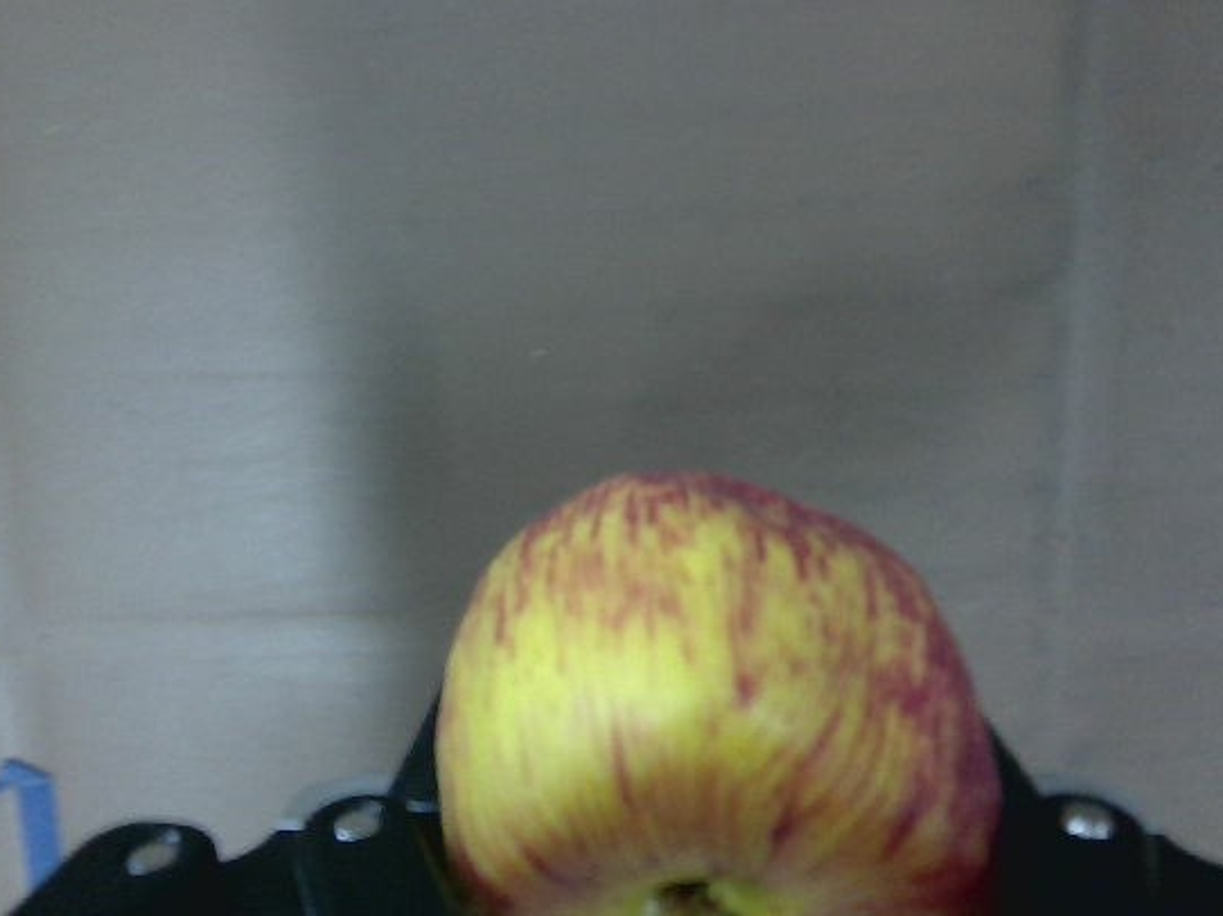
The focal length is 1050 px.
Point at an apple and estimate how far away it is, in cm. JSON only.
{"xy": [709, 707], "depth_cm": 10.3}
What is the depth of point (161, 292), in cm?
24.1
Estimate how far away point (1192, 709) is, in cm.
24.5
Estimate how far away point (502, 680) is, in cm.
11.2
